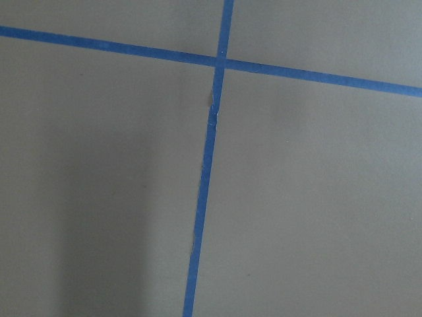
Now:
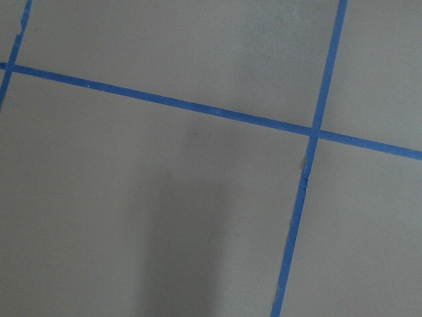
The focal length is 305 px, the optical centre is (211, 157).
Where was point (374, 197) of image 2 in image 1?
[288, 128]
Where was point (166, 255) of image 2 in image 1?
[65, 219]
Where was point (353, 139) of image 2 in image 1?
[263, 67]
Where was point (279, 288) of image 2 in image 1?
[195, 237]
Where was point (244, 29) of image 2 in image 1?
out of view
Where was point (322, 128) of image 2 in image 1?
[227, 57]
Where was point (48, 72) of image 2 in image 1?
out of view
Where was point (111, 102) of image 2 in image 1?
out of view
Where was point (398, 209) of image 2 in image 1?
[313, 138]
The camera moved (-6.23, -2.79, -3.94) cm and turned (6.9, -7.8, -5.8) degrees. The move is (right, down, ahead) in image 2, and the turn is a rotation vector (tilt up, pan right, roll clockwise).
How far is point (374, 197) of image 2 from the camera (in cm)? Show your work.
Match in image 1: (288, 128)
Lens distortion: small
Corrected for the turn = (288, 128) rotated by (-6.9, 7.8, 5.8) degrees = (335, 175)
Shift in x = 335 − 374 = -39 px
Pixels from centre = 335 − 211 = 124 px
Depth = (focal length × move right − pixels from centre × move ahead) ÷ shift = (305 × (-6.23) − 124 × (-3.94)) ÷ (-39) = (-1900.15 − (-488.56)) ÷ (-39) = -1411.59 ÷ (-39) = 36.2 cm
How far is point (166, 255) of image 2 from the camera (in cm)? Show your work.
Match in image 1: (65, 219)
Lens distortion: small
Corrected for the turn = (65, 219) rotated by (-6.9, 7.8, 5.8) degrees = (103, 241)
Shift in x = 103 − 166 = -63 px
Pixels from centre = 103 − 211 = -108 px
Depth = (focal length × move right − pixels from centre × move ahead) ÷ shift = (305 × (-6.23) − (-108) × (-3.94)) ÷ (-63) = (-1900.15 − 425.52) ÷ (-63) = -2325.67 ÷ (-63) = 36.9 cm
